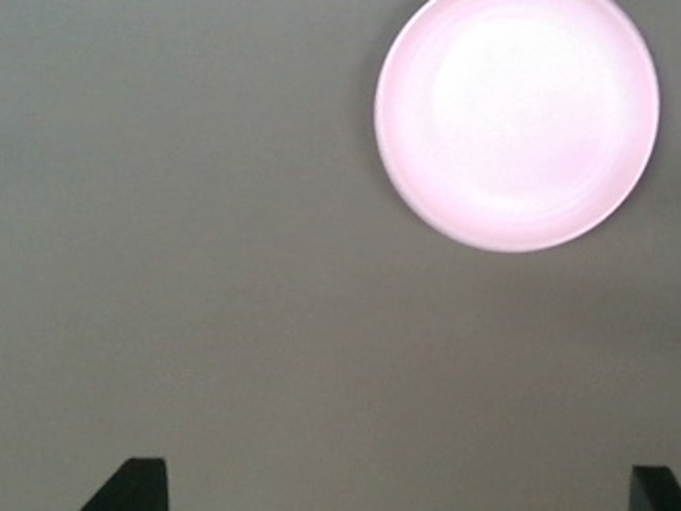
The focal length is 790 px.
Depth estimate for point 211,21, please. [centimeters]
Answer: Approximately 58 centimeters
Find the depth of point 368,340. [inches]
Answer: Approximately 25 inches
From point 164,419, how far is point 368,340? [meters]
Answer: Approximately 0.19 meters
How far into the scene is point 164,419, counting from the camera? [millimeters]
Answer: Approximately 677 millimeters
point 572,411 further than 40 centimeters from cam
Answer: Yep
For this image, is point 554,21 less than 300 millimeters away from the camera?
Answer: Nope
